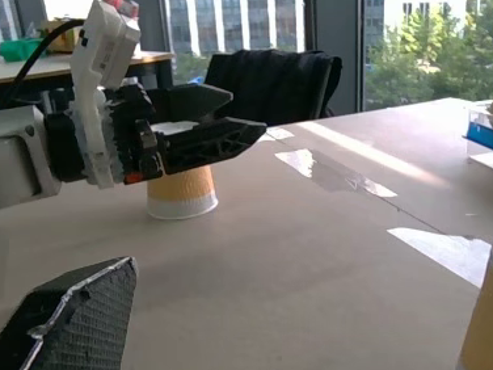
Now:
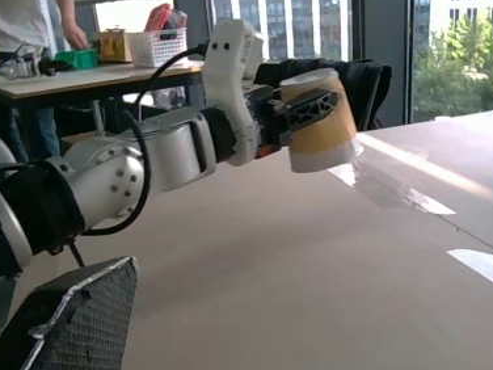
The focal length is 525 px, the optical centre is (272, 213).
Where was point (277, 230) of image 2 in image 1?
[227, 213]
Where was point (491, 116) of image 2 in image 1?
[434, 104]
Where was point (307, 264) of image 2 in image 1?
[255, 244]
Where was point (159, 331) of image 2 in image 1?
hidden
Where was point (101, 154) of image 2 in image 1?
moved
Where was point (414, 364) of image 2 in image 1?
[353, 331]
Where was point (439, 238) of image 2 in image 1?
[381, 218]
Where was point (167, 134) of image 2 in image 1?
moved
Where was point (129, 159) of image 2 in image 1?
moved
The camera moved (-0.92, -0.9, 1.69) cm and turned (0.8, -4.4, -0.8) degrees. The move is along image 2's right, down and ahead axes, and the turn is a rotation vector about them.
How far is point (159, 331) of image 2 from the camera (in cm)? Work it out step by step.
Match in image 1: hidden, so can't triangulate
Depth by eye ≈ 35.6 cm
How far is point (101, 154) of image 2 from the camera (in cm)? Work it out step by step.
Match in image 1: it moved, so can't triangulate
Depth by eye ≈ 37.0 cm
